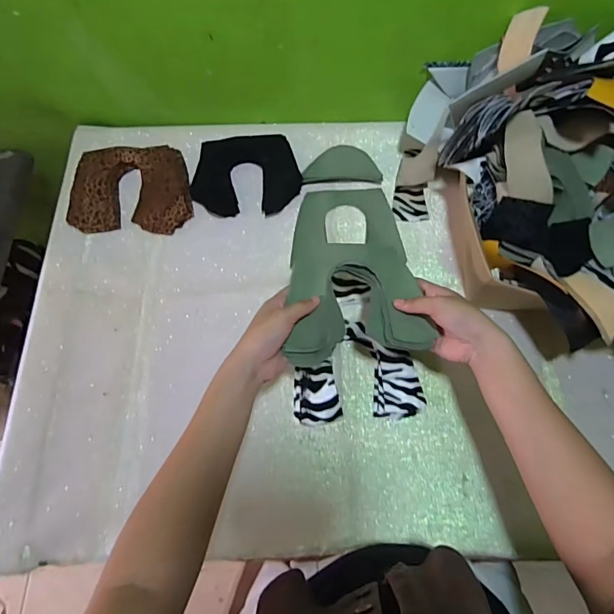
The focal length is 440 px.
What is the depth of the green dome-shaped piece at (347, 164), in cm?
67.3
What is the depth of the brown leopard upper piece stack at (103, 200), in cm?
66.8
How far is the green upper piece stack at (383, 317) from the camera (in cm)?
51.9
